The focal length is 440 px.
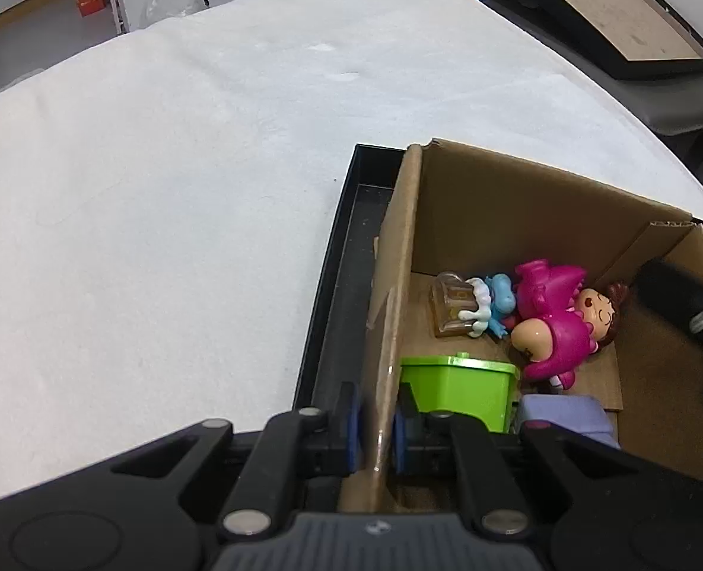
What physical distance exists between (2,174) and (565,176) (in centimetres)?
42.4

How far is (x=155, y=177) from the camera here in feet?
0.945

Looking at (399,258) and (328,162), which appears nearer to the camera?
(399,258)

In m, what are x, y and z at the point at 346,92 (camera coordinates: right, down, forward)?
(-0.006, -0.159, 0.341)

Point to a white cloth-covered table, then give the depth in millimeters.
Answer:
(145, 190), 282 millimeters

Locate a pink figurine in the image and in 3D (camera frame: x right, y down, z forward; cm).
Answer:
(554,320), at (9.2, 1.6, 18.5)

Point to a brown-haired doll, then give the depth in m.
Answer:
(598,305), 0.199 m

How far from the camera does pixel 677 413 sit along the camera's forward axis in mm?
155

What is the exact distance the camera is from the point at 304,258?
0.841 ft

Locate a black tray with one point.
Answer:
(334, 273)

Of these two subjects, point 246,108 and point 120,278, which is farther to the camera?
point 246,108

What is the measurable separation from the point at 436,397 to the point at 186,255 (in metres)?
0.174

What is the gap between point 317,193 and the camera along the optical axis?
283mm

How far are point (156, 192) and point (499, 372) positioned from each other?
0.248 m

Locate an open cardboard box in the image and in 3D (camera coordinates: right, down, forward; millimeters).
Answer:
(506, 201), at (67, -36, 180)

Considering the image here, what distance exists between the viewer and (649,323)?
7.47 inches

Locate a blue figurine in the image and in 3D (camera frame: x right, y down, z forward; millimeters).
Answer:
(503, 290), at (74, 2, 206)

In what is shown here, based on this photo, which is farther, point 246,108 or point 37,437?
point 246,108

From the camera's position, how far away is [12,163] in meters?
0.298

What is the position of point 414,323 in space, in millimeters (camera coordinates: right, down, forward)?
(31, 19, 219)

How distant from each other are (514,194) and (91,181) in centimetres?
29.1

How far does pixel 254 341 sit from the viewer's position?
228mm

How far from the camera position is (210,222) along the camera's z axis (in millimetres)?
268
